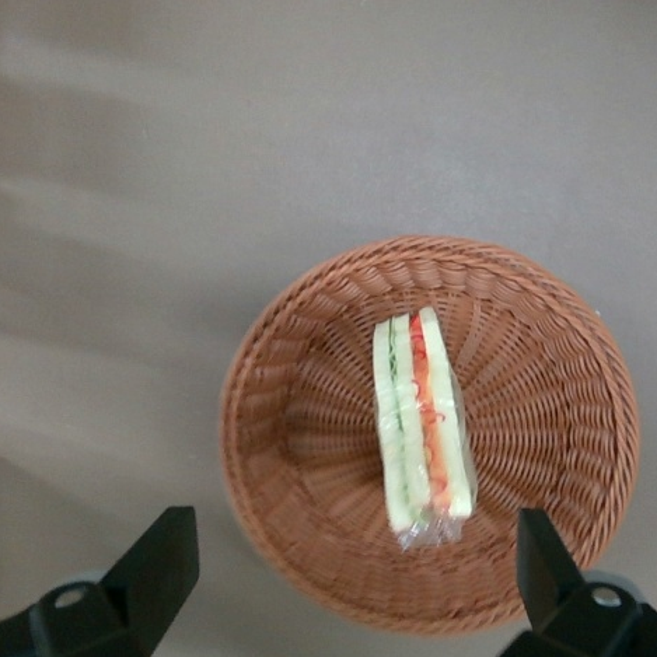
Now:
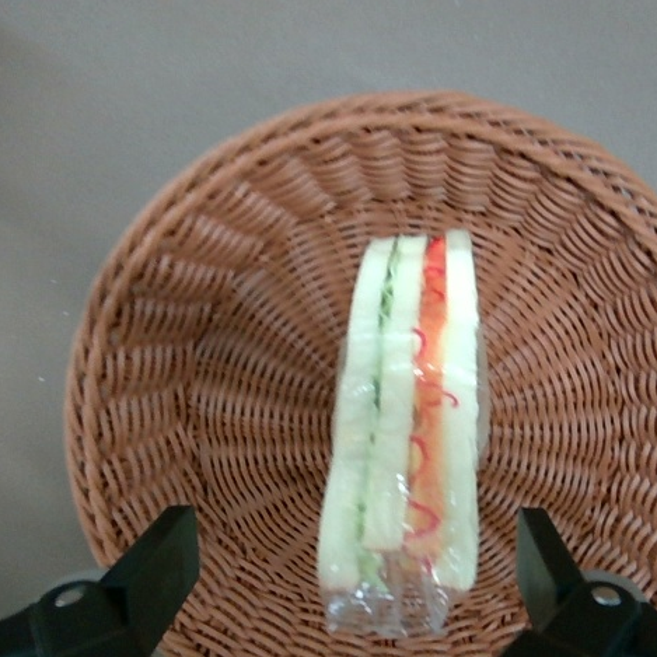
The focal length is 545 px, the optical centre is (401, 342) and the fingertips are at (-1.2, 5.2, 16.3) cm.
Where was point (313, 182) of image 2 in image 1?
[331, 301]
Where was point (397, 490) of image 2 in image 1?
[421, 474]
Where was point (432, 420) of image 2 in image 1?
[432, 431]
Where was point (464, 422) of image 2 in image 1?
[450, 428]
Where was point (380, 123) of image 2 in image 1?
[363, 265]
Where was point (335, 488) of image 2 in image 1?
[388, 479]
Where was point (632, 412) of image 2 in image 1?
[575, 431]
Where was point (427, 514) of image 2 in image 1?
[440, 482]
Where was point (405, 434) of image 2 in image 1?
[420, 443]
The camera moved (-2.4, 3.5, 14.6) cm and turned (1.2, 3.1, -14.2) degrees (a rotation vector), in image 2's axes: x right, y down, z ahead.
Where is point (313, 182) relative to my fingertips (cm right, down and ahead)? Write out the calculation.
In image 1: (331, 301)
Lens distortion: small
With the camera's turn undone = (331, 301) rotated by (-1.2, -3.1, 14.2) degrees = (312, 292)
Disparity in y = 292 − 182 = 110 px
Pixels from centre = 292 − 342 = -50 px
Depth = (focal length × move down − pixels from centre × move ahead) / disparity = (545 × 3.5 − (-50) × 14.6) / 110 = (1907.5 − (-730)) / 110 = 2637.5 / 110 = 24.0 cm
Right of the camera = (x − centre x) × depth / focal length = (313 − 401) × 24.0 / 545 = -3.9 cm
Down from the camera = (y − centre y) × depth / focal length = (182 − 342) × 24.0 / 545 = -7.0 cm
Offset = (right, down, depth) − fingertips = (-3.9, -7.0, 24.0) − (-1.2, 5.2, 16.3) = (-2.7, -12.2, 7.7) cm
Is that point where the fingertips would close? no
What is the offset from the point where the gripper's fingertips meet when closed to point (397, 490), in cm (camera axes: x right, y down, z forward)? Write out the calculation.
In image 1: (421, 474)
Lens distortion: small
With the camera's turn undone = (421, 474) rotated by (-1.2, -3.1, 14.2) degrees = (357, 483)
Disparity in x = 357 − 397 = -40 px
Pixels from centre = 357 − 401 = -44 px
Depth = (focal length × move right − pixels from centre × move ahead) / disparity = (545 × (-2.4) − (-44) × 14.6) / (-40) = (-1308 − (-642.4)) / (-40) = -665.6 / (-40) = 16.6 cm
Right of the camera = (x − centre x) × depth / focal length = (397 − 401) × 16.6 / 545 = -0.1 cm
Down from the camera = (y − centre y) × depth / focal length = (490 − 342) × 16.6 / 545 = 4.5 cm
Offset = (right, down, depth) − fingertips = (-0.1, 4.5, 16.6) − (-1.2, 5.2, 16.3) = (1.1, -0.7, 0.3) cm
Is that point where the fingertips would close? yes
